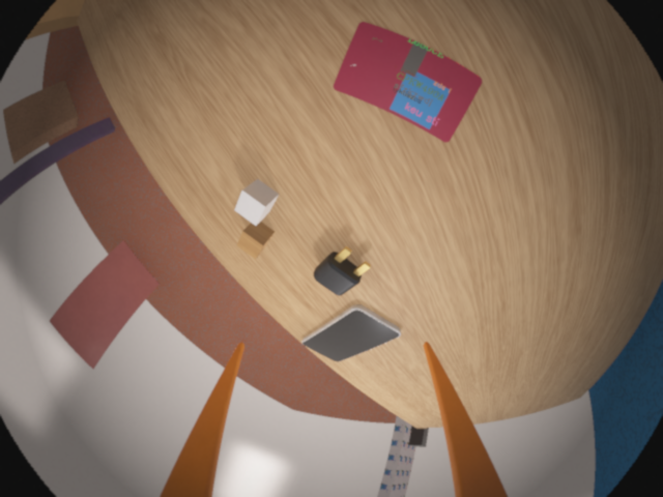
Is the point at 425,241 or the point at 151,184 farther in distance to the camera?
the point at 151,184

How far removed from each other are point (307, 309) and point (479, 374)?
1.034 ft

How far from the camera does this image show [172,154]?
0.198 meters

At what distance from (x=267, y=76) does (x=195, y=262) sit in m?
1.910

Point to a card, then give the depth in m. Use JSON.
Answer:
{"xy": [407, 80], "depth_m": 0.112}

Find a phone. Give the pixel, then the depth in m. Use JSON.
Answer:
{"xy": [351, 333], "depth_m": 0.285}

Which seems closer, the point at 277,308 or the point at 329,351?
the point at 277,308

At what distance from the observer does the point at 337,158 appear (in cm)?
16.1

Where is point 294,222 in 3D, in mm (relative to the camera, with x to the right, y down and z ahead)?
(-34, -24, 209)

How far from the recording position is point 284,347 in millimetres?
2158

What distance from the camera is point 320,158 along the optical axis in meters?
0.165

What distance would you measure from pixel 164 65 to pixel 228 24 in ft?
0.291

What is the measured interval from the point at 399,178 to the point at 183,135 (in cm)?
20.9

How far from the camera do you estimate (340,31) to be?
0.334 feet

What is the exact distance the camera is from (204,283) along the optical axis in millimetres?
1848

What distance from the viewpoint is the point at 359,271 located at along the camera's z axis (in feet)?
0.677

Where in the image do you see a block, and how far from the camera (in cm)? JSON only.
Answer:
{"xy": [256, 201], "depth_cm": 17.5}

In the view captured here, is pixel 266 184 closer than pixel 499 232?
No

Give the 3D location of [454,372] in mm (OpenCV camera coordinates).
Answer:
(204, 205, 307)

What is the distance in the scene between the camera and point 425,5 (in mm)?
75

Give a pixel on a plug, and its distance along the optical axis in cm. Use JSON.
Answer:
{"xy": [339, 272], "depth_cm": 20.2}
